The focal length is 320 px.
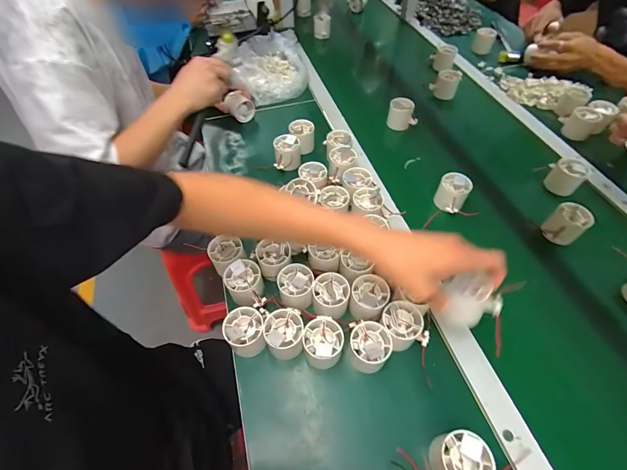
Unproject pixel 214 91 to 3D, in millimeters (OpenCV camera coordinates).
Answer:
(-189, -275, 608)

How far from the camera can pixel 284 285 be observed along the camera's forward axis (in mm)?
471

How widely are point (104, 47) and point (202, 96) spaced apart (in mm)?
167

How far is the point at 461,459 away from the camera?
35.2 cm

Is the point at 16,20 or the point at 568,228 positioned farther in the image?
the point at 568,228

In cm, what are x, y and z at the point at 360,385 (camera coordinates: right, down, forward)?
(7.1, 22.7, 47.9)

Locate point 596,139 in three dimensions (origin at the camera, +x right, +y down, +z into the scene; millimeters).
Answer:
(643, -217, 722)

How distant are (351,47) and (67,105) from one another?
1258 millimetres

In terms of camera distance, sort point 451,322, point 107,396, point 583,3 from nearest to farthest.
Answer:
point 107,396 < point 451,322 < point 583,3

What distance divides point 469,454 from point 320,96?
0.775 metres

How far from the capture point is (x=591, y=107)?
0.717 meters

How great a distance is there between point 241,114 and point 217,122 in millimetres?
72

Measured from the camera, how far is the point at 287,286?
0.472 metres

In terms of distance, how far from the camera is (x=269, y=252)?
50.7 cm

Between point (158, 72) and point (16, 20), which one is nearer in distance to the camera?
point (16, 20)

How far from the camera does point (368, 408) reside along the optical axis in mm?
468

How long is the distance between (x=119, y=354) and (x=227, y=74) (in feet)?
1.746

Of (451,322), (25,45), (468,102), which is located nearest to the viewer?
(451,322)

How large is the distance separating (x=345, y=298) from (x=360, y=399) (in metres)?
0.156

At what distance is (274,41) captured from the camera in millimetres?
904

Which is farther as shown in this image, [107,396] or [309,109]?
[309,109]

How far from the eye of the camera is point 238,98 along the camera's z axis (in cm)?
74.6

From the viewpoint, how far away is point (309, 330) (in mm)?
427
